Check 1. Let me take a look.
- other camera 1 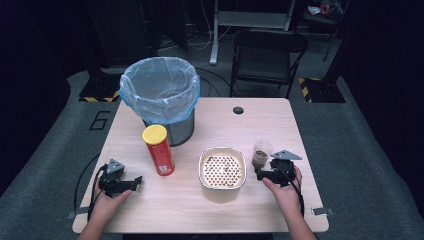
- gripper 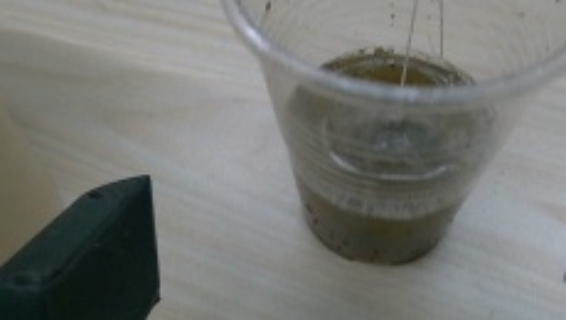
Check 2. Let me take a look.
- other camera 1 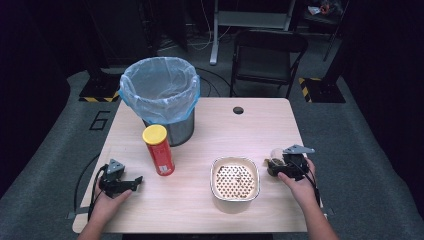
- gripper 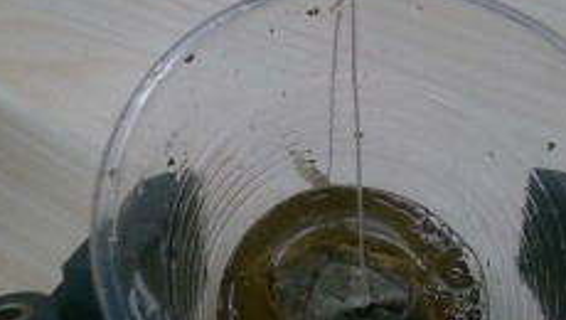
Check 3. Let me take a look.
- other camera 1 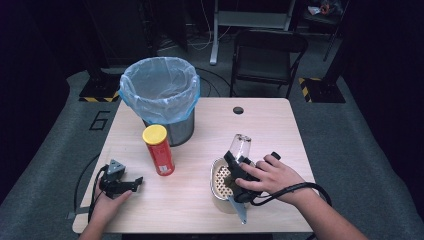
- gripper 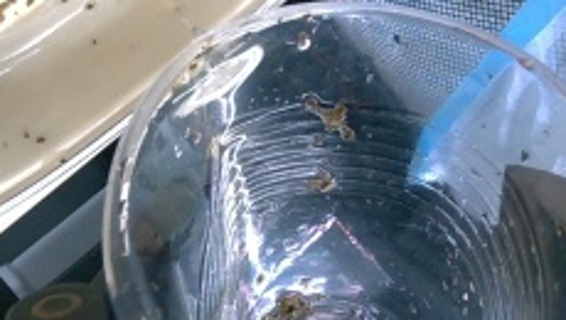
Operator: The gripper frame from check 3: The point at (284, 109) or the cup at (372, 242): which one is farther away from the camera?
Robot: the cup at (372, 242)
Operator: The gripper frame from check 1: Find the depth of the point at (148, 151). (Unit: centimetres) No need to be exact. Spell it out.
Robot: nineteen centimetres
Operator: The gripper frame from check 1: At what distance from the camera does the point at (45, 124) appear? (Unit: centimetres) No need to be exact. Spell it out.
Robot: twenty centimetres
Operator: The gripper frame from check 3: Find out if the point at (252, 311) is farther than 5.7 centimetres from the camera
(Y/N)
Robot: Y
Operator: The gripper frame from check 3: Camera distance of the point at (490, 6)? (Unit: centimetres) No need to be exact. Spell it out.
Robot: thirty centimetres
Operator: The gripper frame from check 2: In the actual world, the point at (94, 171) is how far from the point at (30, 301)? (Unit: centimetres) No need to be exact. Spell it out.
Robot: twelve centimetres
